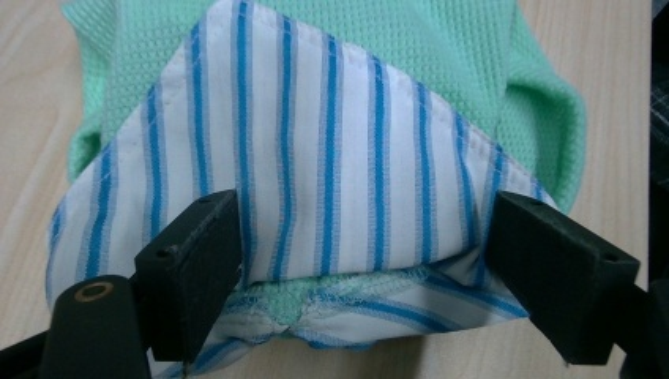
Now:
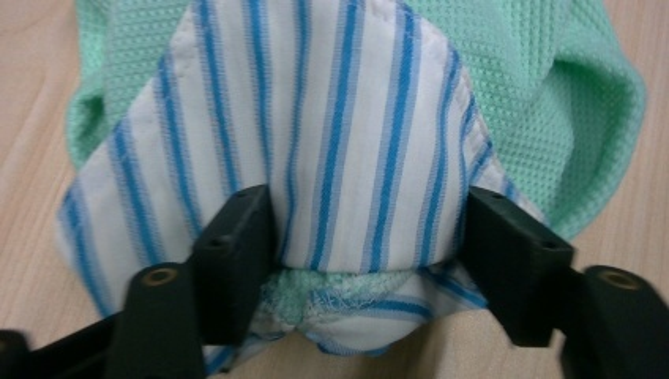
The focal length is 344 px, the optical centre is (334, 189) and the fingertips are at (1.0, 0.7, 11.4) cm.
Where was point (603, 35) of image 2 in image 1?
[539, 62]
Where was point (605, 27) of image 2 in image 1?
[538, 55]
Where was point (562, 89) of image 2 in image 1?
[520, 106]
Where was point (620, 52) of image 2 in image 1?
[556, 74]
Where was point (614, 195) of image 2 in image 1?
[579, 190]
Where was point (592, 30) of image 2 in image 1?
[529, 59]
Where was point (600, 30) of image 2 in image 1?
[535, 58]
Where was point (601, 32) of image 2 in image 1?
[537, 59]
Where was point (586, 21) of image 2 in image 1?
[523, 51]
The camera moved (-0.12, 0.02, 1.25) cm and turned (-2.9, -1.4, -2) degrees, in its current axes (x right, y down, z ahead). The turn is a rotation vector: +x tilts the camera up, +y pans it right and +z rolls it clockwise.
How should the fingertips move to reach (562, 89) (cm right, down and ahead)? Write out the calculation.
In image 1: (520, 106)
Lens distortion: small, but the shift is too small to rely on once the turn is undone
Depth by eye ≈ 11.9 cm
Right of the camera = (x - centre x) * depth / focal length = (562 - 334) * 11.9 / 344 = 7.9 cm
Down from the camera = (y - centre y) * depth / focal length = (89 - 189) * 11.9 / 344 = -3.5 cm
Offset = (right, down, depth) - fingertips = (7.9, -3.5, 11.9) - (1.0, 0.7, 11.4) = (6.9, -4.2, 0.5) cm
Would the fingertips close on that exact spot? no
